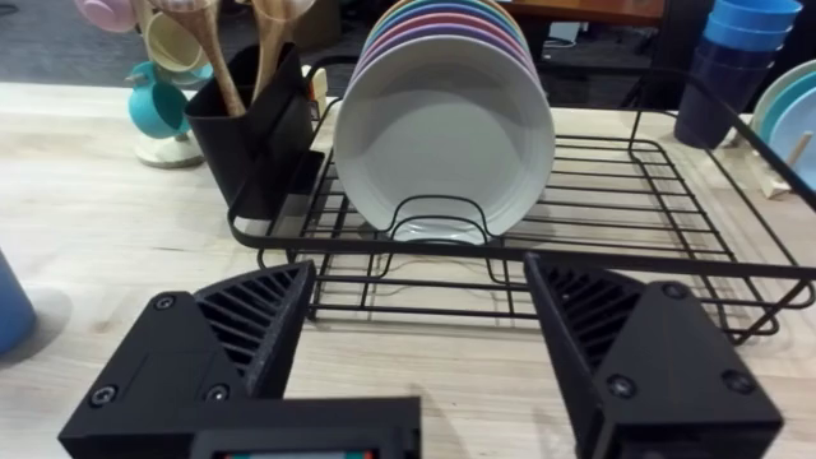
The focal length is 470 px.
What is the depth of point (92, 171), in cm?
50.0
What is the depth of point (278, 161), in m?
0.394
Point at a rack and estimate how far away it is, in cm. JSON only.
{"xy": [621, 218], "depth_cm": 44.8}
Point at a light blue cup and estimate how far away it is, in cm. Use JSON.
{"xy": [735, 37], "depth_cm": 46.9}
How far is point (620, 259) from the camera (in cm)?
27.4
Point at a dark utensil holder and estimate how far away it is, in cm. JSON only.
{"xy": [264, 165], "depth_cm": 36.8}
